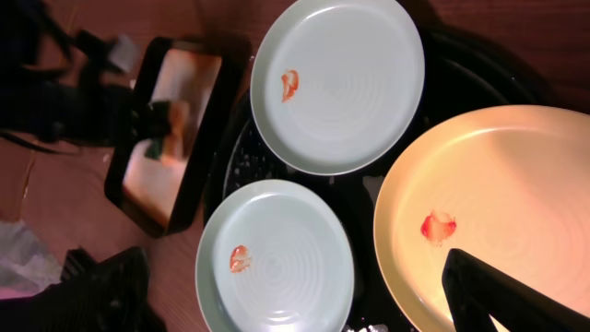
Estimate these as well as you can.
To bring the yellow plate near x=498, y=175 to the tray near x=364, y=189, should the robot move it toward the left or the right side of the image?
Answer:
left
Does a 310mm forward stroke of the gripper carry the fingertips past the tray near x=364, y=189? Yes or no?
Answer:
Yes.
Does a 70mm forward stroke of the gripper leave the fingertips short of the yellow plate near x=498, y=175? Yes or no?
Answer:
Yes.
